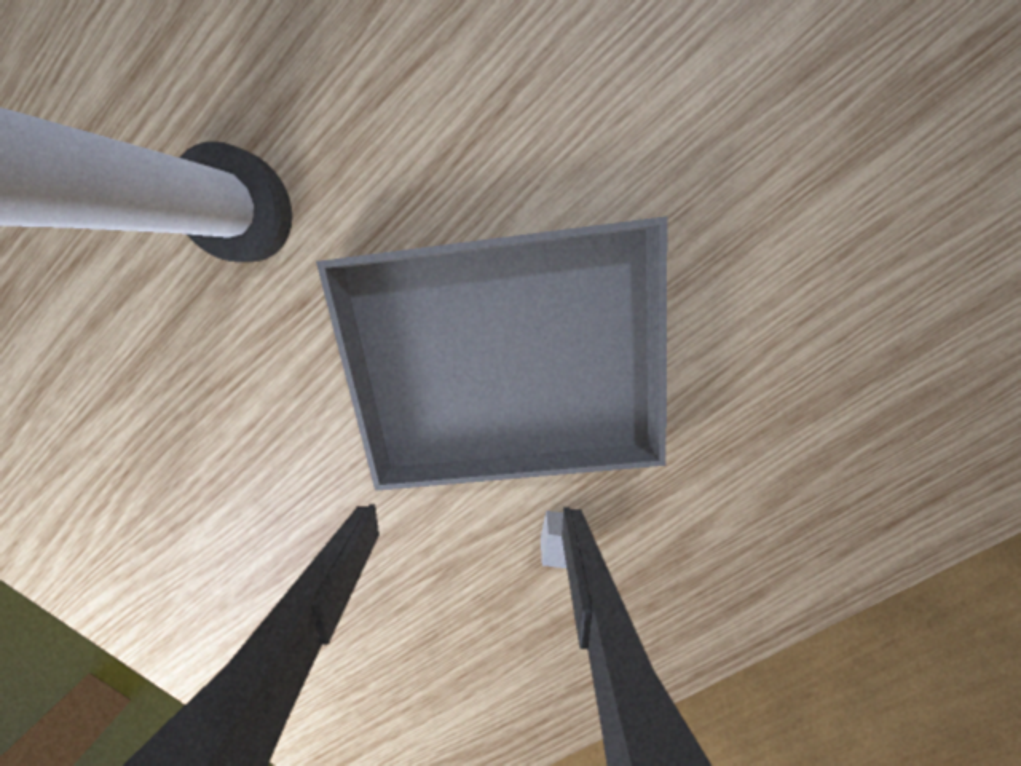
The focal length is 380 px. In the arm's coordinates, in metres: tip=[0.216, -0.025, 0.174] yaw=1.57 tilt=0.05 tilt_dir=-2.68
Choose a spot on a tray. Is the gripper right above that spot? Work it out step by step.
Tray: pixel (506, 355)
Where the gripper would land: (501, 365)
Error right in the image ≈ 0.004 m
Error up in the image ≈ 0.010 m
Image right, in the arm's axes = (cos(yaw), sin(yaw)) = (cos(1.57), sin(1.57)) = (0.001, 1.000)
Image up, in the arm's axes = (-sin(yaw), cos(yaw)) = (-1.000, 0.001)
Move = error right × image right + error up × image up = 0.004 × (0.001, 1.000) + 0.010 × (-1.000, 0.001) = (-0.010, 0.004) m
Goal = tip + move = (0.216, -0.025) + (-0.010, 0.004) = (0.206, -0.021) m
Distance to move = √((-0.010)² + 0.004²) = 0.011 m
Lined up (within 0.02 m)? 0.011 < 0.02, so yes
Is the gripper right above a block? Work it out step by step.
Block: pixel (552, 540)
Where the gripper would land: (501, 365)
Error right in the image ≈ 0.052 m
Error up in the image ≈ -0.167 m
Image right, in the arm's axes = (cos(yaw), sin(yaw)) = (cos(1.57), sin(1.57)) = (0.001, 1.000)
Image up, in the arm's axes = (-sin(yaw), cos(yaw)) = (-1.000, 0.001)
Move = error right × image right + error up × image up = 0.052 × (0.001, 1.000) + (-0.167) × (-1.000, 0.001) = (0.167, 0.052) m
Goal = tip + move = (0.216, -0.025) + (0.167, 0.052) = (0.383, 0.027) m
Distance to move = √(0.167² + 0.052²) = 0.175 m
Lined up (within 0.02 m)? 0.175 ≥ 0.02, so no
